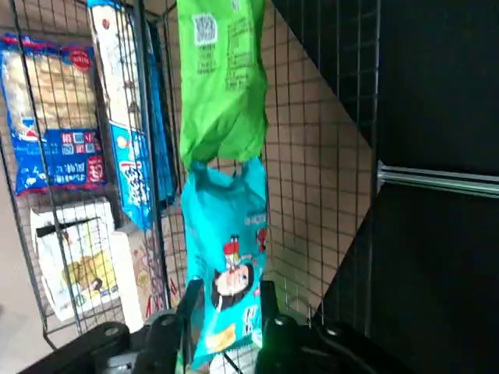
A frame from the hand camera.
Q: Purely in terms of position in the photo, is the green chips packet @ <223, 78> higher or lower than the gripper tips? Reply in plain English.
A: In the photo, the green chips packet @ <223, 78> appears higher than the gripper tips.
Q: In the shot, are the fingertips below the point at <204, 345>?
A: No.
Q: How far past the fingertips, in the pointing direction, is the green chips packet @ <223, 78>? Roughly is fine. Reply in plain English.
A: Around 2 cm to go.
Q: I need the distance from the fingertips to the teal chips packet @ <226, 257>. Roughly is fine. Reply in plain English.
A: Around 2 cm, I'd say.
